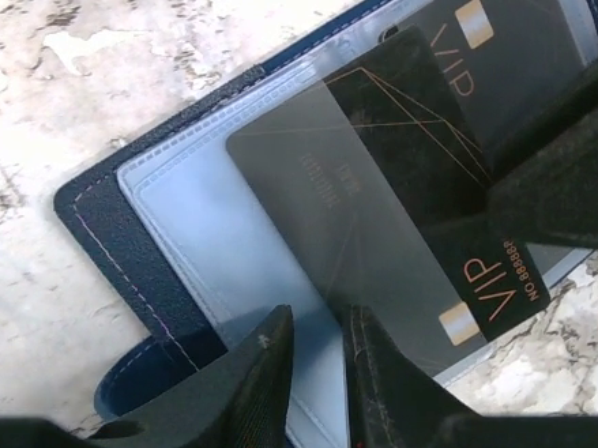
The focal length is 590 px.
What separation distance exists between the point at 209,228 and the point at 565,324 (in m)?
0.125

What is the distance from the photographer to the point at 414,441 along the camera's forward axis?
0.066 meters

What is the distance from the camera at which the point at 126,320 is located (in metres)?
0.146

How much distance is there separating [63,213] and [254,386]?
71 millimetres

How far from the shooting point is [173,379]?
0.480 ft

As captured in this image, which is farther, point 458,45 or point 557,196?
point 458,45

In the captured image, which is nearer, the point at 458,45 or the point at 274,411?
the point at 274,411

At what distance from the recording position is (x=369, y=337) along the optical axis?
0.379 feet

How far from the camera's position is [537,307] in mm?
168

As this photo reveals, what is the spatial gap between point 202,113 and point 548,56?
0.099 m

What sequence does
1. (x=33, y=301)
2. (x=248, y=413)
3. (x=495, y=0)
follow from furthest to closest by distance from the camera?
(x=495, y=0) > (x=33, y=301) > (x=248, y=413)

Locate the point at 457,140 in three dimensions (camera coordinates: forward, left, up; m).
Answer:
(0.153, -0.042, 0.022)

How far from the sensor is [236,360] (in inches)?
4.13

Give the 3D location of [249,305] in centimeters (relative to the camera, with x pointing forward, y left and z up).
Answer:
(15.0, 1.2, -2.1)

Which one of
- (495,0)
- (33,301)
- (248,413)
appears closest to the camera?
(248,413)

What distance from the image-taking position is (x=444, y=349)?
0.535 feet

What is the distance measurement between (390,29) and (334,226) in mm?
53

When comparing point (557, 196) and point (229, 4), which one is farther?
point (229, 4)

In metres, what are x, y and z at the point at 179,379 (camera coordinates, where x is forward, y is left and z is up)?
(0.147, 0.029, -0.038)

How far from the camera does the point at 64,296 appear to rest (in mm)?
141

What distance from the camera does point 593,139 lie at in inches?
4.50

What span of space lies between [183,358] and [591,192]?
10.2cm

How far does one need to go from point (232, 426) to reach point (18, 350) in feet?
0.277
